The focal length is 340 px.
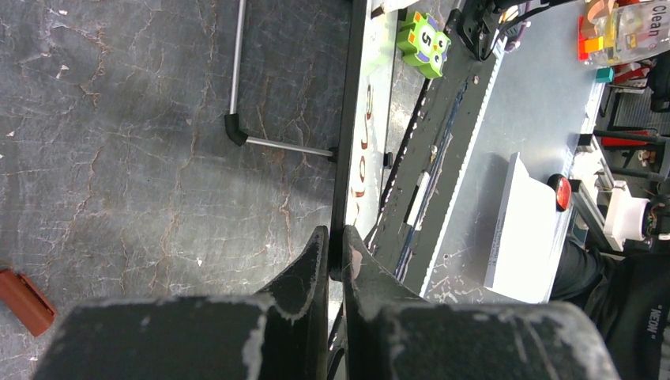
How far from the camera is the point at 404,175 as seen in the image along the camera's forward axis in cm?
40.2

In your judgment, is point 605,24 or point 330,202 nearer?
point 330,202

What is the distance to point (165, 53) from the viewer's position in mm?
233

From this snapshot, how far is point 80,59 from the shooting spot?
205 millimetres

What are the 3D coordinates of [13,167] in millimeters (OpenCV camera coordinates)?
(-185, -13, 191)

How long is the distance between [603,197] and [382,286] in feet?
3.418

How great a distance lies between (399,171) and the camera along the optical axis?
39.8 centimetres

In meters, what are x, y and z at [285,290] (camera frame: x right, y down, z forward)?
(-0.013, 0.024, 0.081)

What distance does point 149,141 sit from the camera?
0.233 meters

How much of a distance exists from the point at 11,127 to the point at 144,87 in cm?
7.3

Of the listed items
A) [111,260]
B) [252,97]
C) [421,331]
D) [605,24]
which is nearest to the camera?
[421,331]

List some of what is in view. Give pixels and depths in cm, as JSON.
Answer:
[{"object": "bottle", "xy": [636, 28], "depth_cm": 65.9}]

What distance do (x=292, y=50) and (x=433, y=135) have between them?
0.704 feet

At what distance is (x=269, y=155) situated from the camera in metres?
0.291

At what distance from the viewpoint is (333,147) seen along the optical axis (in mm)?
330

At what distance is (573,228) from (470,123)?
60.8cm

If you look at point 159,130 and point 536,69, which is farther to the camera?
point 536,69

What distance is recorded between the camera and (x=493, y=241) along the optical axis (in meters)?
0.520
